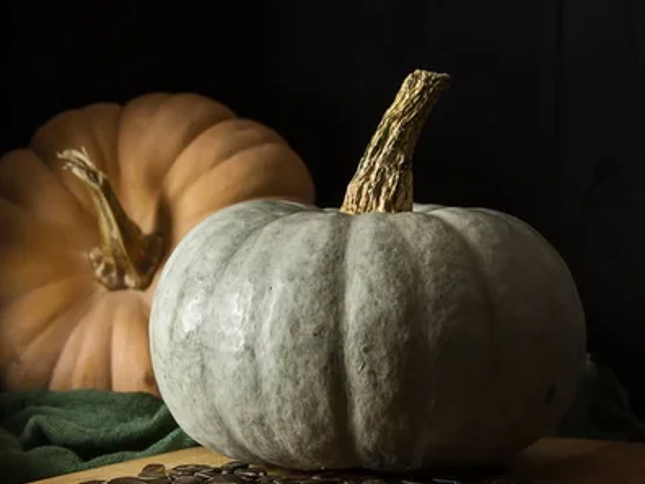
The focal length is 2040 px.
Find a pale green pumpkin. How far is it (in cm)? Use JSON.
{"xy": [368, 323], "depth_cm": 88.3}
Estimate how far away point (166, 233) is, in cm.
124.5
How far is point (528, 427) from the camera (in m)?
0.918
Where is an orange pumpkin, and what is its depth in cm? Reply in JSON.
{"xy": [101, 233], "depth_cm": 125.4}
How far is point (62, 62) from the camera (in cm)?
139.9
